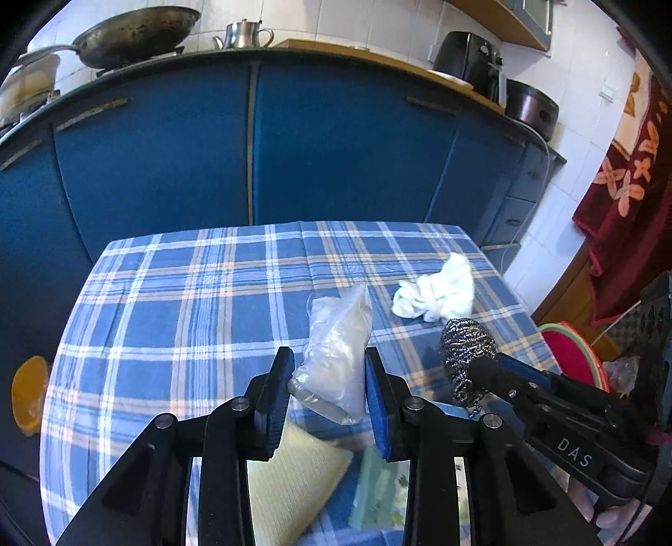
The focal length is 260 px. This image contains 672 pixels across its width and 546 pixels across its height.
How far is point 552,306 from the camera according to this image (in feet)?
2.767

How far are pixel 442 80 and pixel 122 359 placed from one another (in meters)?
0.662

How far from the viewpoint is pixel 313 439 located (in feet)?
0.447

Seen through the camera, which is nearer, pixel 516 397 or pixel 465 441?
pixel 465 441

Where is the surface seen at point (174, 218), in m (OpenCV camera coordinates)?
(-0.292, -0.129, 0.411)

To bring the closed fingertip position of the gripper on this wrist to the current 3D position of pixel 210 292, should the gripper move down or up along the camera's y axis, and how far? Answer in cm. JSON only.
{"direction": "up", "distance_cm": 3.0}

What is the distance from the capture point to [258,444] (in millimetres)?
66

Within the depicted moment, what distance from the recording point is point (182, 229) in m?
0.433

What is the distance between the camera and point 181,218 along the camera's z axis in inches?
16.44

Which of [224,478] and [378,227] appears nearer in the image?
[224,478]

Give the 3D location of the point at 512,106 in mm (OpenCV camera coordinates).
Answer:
(698, -694, 620)

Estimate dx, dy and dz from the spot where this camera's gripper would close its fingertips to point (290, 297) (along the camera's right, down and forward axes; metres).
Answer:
(-0.036, -0.025, 0.109)

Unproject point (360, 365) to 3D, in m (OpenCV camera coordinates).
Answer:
(0.013, 0.035, 0.111)

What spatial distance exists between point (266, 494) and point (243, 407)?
0.079m

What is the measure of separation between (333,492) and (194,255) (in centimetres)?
26.4

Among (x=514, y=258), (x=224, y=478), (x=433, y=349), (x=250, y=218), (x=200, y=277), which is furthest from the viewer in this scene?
(x=514, y=258)

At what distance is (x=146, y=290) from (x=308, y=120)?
367mm

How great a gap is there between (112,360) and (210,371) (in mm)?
97

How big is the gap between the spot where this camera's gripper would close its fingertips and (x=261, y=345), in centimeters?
8.9

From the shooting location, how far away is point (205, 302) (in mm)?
220

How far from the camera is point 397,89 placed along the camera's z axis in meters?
0.378

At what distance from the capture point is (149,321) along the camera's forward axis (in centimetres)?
19.4

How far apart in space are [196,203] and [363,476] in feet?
1.553

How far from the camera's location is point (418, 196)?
0.601 metres

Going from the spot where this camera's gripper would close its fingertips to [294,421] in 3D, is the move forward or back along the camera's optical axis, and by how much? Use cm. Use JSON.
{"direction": "forward", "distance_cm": 3.0}

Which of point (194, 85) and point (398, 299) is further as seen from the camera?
point (194, 85)

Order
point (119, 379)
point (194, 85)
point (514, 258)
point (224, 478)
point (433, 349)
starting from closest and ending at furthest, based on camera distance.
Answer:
point (224, 478) < point (119, 379) < point (433, 349) < point (194, 85) < point (514, 258)
